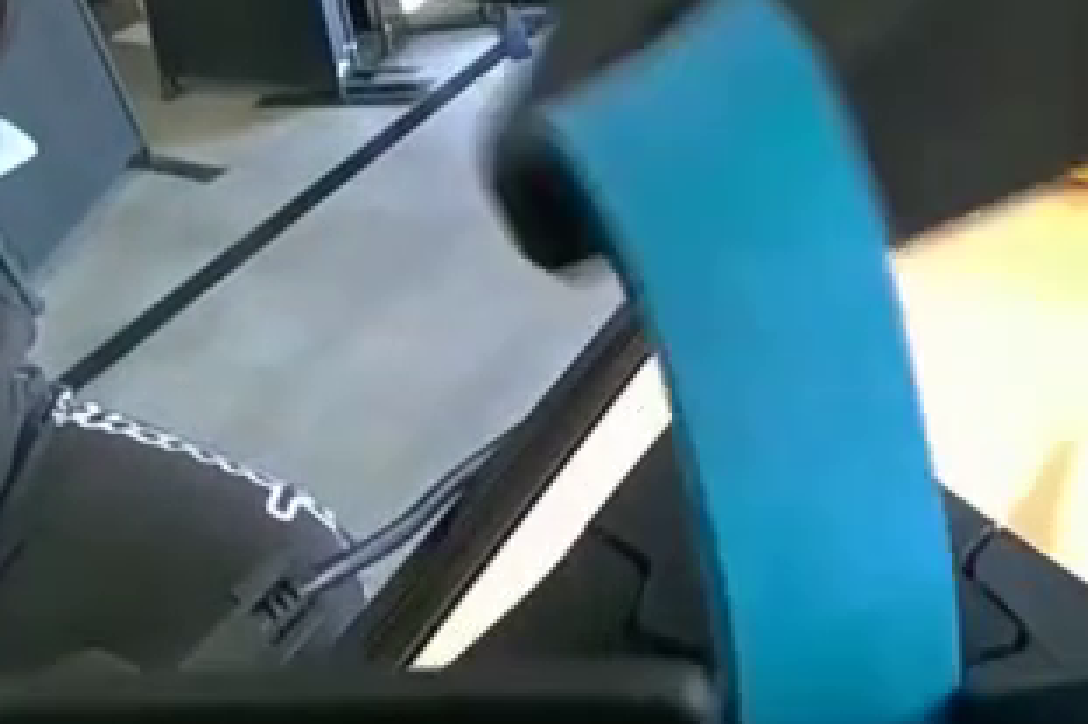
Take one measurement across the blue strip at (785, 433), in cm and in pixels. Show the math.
Actual span ≈ 1.3 cm
Edges: (682, 460), (916, 400)
Span in the image = √((916 − 682)² + (460 − 400)²) = 242 px
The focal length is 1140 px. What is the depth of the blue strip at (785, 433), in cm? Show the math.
Depth = focal length × actual span / span in the image = 1140 × 1.3 / 242 = 6.1 cm
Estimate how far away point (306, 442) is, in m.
1.59
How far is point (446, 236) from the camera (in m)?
2.00
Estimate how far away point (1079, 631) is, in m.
0.06
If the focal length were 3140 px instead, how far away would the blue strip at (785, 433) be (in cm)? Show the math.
Depth = focal length × actual span / span in the image = 3140 × 1.3 / 242 = 16.9 cm
